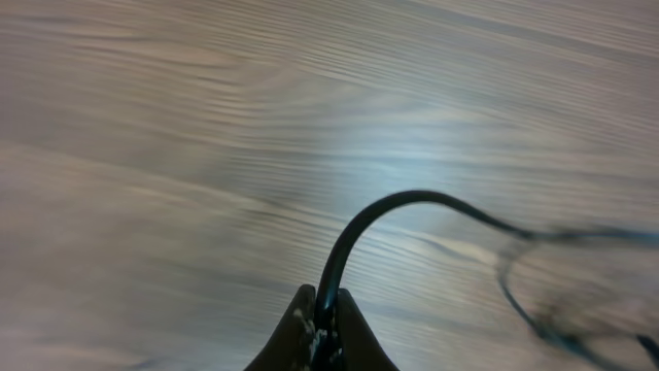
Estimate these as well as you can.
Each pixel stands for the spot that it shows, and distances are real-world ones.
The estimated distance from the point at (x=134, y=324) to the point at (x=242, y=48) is 27.0 centimeters.
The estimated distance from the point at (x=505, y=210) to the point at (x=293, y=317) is 29.9 centimeters.
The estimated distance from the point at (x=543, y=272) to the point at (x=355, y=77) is 25.6 centimeters.
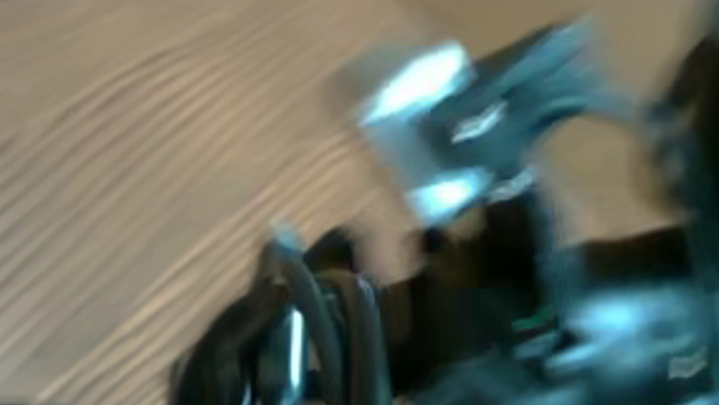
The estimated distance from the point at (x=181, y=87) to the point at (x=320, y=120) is 12.8 centimeters.
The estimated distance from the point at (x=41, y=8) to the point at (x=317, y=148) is 22.2 centimeters.
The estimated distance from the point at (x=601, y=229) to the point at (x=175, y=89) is 51.4 centimeters.
